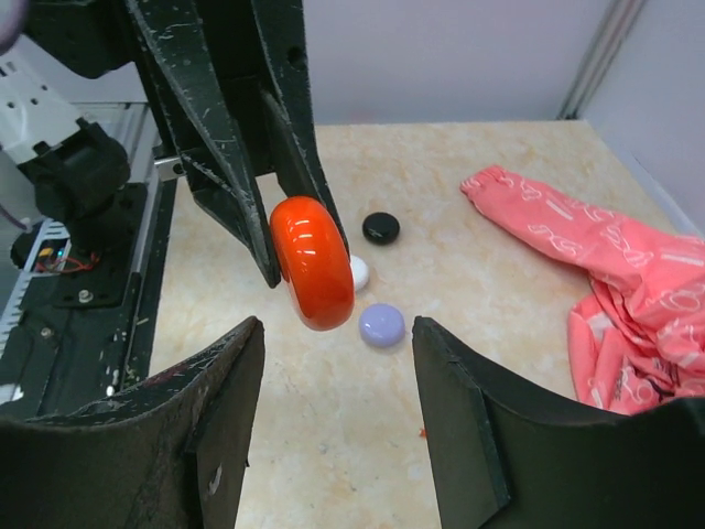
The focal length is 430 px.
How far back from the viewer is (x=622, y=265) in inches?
19.48

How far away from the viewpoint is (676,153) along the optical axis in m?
0.636

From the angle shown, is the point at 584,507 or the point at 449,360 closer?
the point at 584,507

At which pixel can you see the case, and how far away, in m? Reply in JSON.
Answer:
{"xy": [314, 277], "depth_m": 0.137}

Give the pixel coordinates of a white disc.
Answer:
(355, 272)

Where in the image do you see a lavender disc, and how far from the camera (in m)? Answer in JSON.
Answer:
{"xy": [382, 324], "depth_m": 0.457}

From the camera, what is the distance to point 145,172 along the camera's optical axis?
0.611 m

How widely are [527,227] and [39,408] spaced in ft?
1.869

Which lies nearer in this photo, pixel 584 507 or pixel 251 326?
pixel 584 507

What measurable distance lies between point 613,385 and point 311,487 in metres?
0.308

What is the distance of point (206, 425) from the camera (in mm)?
85

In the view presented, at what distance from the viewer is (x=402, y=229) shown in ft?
1.893

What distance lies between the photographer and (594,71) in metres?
0.762

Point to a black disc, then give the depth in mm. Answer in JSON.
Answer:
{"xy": [382, 228], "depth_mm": 549}

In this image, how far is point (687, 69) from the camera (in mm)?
611

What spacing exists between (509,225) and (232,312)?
0.365 metres

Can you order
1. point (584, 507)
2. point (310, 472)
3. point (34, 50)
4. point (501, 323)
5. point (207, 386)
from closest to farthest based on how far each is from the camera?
point (584, 507) → point (207, 386) → point (310, 472) → point (501, 323) → point (34, 50)

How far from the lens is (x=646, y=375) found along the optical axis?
425 mm

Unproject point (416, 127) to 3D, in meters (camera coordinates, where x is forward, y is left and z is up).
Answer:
(0.731, -0.110, 0.239)

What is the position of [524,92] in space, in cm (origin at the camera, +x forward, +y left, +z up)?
(80.1, -32.3, 32.9)

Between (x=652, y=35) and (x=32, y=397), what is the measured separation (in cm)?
94.2
